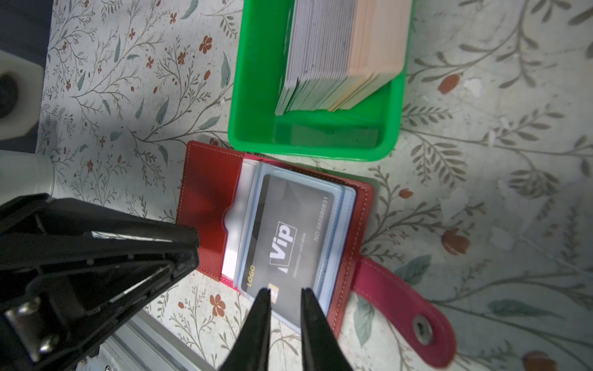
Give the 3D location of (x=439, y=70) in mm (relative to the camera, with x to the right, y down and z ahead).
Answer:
(86, -58, 116)

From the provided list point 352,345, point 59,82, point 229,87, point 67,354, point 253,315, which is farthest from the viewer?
point 59,82

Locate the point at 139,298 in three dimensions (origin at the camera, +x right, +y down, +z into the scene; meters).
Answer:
(-0.082, 0.061, 0.115)

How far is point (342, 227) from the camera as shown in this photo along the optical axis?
0.420 ft

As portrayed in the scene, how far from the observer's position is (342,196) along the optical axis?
127mm

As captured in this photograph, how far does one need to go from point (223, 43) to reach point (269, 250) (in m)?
0.178

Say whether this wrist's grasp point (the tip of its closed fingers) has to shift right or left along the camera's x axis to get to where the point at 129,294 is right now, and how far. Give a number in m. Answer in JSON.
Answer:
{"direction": "left", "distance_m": 0.086}

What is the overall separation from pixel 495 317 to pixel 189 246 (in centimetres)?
16.3

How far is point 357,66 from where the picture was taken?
0.092 meters

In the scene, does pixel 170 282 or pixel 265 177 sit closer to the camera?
pixel 170 282

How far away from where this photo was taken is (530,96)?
0.324 ft

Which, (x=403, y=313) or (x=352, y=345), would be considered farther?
(x=352, y=345)

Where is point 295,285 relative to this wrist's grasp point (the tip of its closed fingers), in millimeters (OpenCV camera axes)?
(7, 15, 45)

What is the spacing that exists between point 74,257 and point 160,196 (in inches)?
5.53

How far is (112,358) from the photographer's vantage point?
25.2 cm

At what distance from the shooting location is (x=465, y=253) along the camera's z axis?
10.7 centimetres

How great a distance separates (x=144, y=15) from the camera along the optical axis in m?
0.255

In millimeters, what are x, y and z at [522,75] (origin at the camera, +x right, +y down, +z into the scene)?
(114, -48, 100)

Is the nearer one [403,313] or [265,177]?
[403,313]

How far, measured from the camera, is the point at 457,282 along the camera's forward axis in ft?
0.355

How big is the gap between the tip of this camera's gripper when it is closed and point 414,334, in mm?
60

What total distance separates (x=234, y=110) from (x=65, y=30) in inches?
19.18

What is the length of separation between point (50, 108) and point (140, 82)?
0.985ft

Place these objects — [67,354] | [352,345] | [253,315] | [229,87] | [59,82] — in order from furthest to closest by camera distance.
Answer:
[59,82] → [229,87] → [352,345] → [67,354] → [253,315]

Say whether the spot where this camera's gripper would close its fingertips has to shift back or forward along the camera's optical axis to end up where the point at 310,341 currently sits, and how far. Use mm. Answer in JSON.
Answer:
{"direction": "back", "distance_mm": 29}

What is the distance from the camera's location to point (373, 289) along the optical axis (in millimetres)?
122

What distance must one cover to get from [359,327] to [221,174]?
0.461ft
